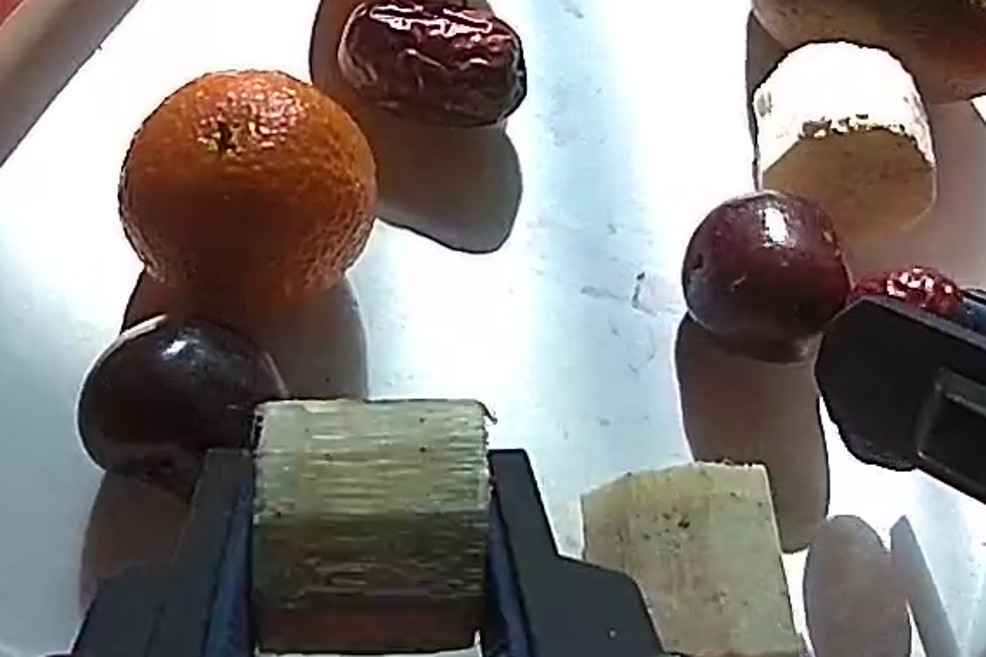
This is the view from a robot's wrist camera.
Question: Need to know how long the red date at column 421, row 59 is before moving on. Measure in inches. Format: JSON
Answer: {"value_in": 1.3}

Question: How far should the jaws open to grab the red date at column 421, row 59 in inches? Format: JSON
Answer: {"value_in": 0.8}

